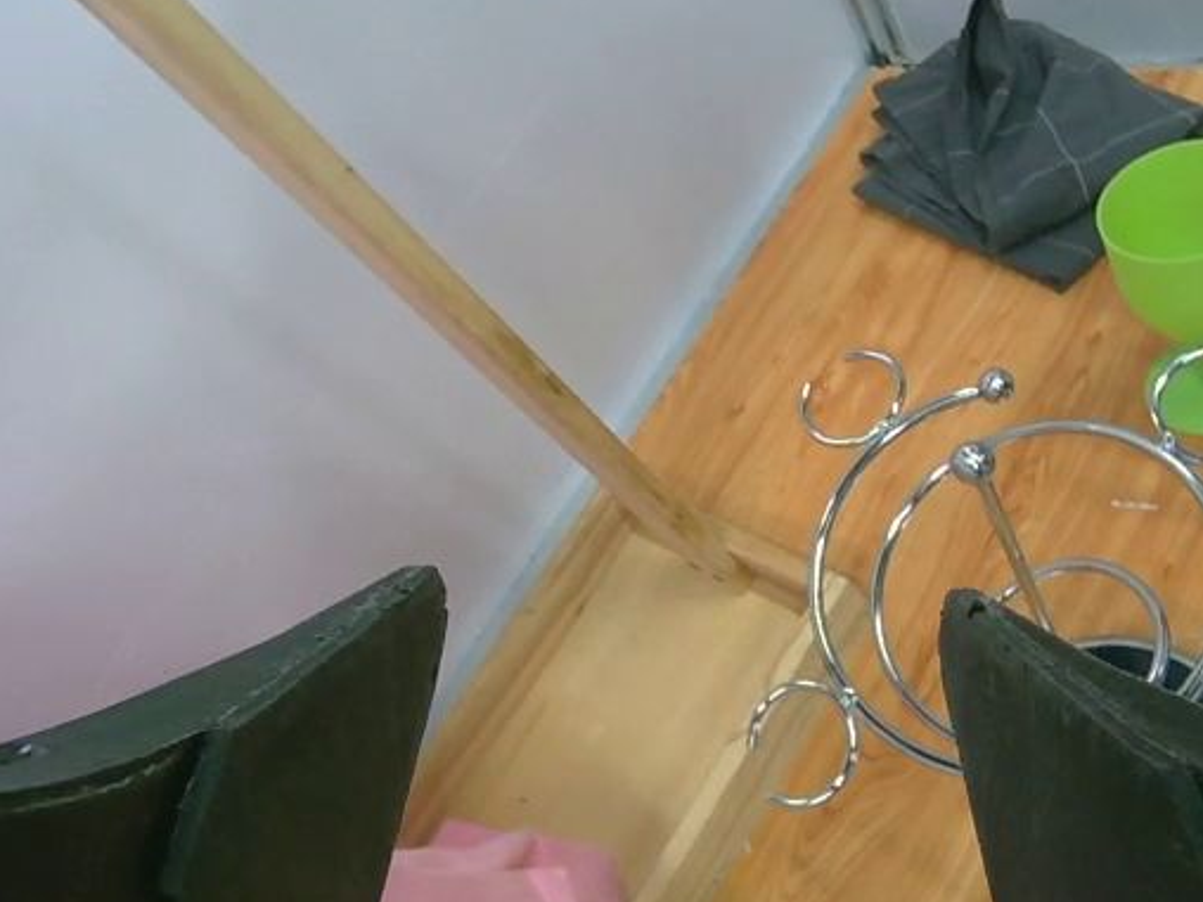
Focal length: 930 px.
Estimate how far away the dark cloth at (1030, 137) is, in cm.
77.2
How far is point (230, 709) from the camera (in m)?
0.088
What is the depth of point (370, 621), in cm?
11.8
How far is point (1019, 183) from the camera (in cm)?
68.9
